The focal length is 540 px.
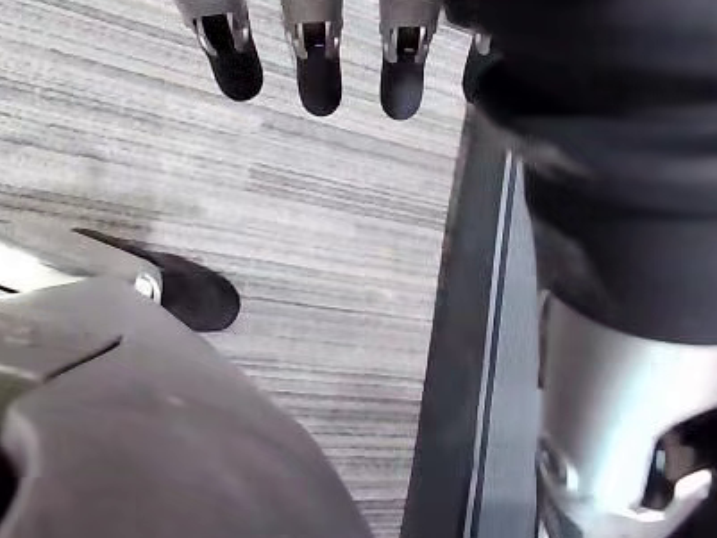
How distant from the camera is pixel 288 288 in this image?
617 mm

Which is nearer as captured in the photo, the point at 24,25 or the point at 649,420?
the point at 649,420

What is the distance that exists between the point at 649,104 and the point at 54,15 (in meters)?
0.623

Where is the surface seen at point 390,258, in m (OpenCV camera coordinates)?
(0.040, -0.014, 0.663)

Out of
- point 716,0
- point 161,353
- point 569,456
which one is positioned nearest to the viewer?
point 716,0

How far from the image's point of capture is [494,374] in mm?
553

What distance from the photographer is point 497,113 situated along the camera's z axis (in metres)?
0.071

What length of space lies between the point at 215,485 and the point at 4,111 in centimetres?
54.6

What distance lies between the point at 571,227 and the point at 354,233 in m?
0.575

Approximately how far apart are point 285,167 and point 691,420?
22.28 inches

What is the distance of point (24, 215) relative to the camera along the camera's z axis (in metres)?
0.526

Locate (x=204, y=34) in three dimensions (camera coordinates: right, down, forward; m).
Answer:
(-0.043, -0.066, 0.151)

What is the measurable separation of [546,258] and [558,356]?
19mm

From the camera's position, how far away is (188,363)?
17.8cm

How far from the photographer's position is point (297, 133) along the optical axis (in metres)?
0.621

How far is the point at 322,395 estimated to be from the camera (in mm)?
632

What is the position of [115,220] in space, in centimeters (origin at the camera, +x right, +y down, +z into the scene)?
(-24.4, -5.0, 55.4)

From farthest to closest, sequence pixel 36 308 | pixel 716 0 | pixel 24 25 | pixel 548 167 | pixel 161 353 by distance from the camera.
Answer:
pixel 24 25 → pixel 36 308 → pixel 161 353 → pixel 548 167 → pixel 716 0

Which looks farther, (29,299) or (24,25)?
(24,25)

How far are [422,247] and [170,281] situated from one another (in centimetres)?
30.5

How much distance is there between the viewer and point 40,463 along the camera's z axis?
0.339 ft

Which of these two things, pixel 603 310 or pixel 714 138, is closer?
pixel 714 138

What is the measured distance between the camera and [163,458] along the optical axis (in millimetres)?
113
